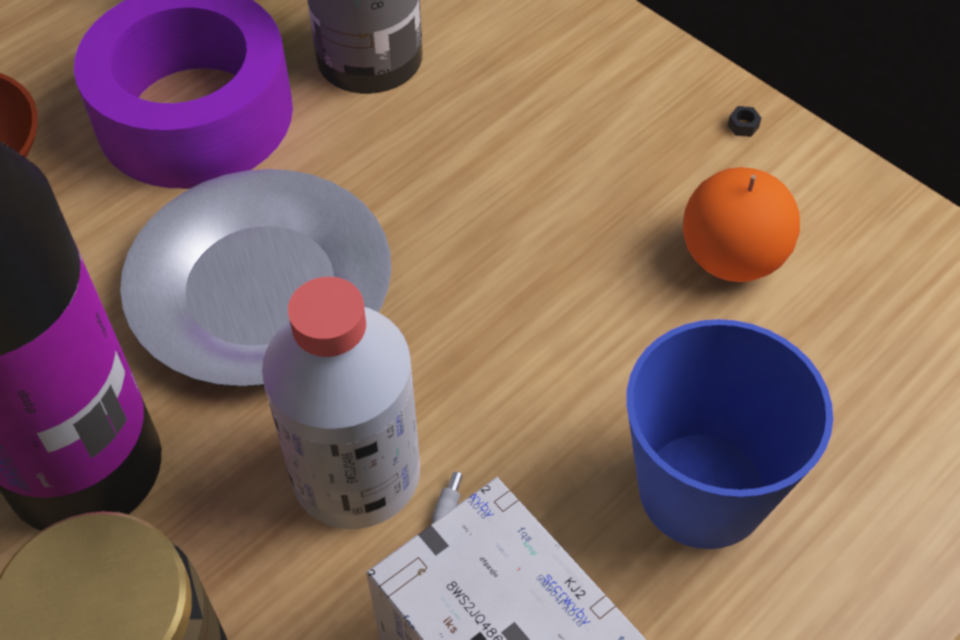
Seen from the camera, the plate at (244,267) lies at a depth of 678 millimetres.
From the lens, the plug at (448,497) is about 595 millimetres away.
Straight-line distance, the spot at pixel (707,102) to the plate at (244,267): 288 millimetres.
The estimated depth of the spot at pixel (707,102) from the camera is 751 millimetres.
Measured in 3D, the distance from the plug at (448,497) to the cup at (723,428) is 137 millimetres.
